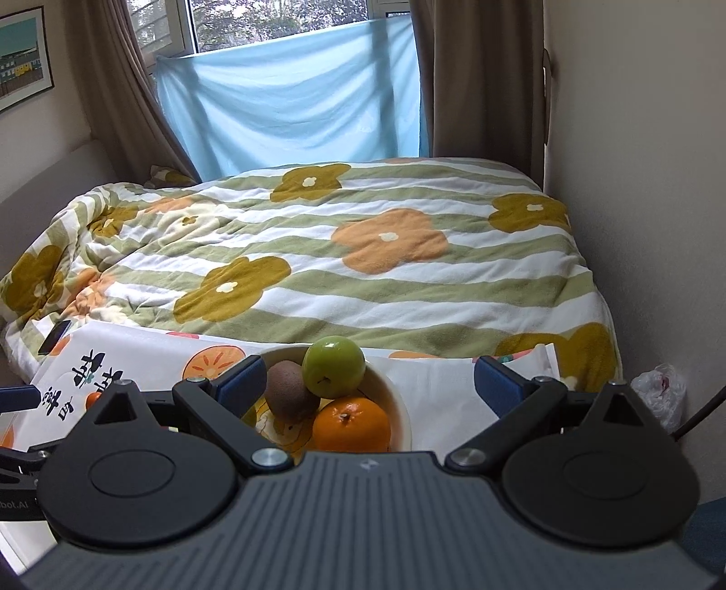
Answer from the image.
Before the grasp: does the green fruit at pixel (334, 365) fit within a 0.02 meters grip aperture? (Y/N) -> N.
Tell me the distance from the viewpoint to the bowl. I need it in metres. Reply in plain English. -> 0.276 meters from the camera.
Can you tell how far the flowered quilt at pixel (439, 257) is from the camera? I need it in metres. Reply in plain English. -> About 0.765 meters.
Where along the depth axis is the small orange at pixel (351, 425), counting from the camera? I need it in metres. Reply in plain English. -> Roughly 0.232 meters.
